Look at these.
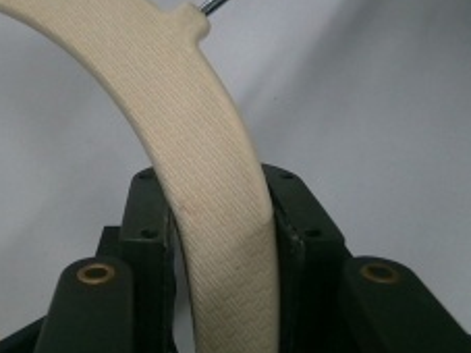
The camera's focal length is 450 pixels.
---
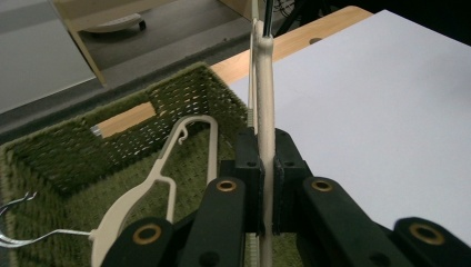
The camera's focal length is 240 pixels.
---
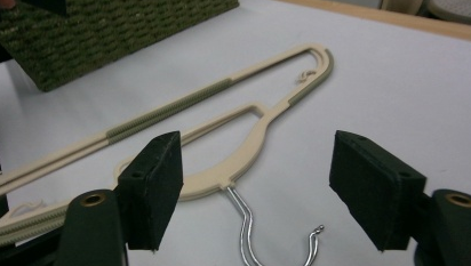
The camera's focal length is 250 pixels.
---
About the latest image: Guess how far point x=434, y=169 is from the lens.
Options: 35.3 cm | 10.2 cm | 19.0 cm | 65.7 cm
19.0 cm
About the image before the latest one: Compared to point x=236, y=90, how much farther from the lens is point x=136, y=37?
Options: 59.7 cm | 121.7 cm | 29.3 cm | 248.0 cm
121.7 cm
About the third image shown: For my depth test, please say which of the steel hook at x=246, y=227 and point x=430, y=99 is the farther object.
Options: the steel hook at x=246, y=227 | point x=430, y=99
point x=430, y=99
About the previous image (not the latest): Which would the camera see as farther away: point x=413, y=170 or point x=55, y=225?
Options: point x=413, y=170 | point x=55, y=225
point x=413, y=170
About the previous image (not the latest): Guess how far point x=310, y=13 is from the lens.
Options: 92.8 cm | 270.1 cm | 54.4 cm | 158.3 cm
158.3 cm
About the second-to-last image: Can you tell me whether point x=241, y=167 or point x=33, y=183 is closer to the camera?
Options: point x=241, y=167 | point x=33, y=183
point x=241, y=167
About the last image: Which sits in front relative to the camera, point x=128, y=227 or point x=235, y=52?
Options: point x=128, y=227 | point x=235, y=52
point x=128, y=227
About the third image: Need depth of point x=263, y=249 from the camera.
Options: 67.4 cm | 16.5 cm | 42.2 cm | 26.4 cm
16.5 cm
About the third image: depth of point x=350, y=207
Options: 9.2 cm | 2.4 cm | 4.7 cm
9.2 cm
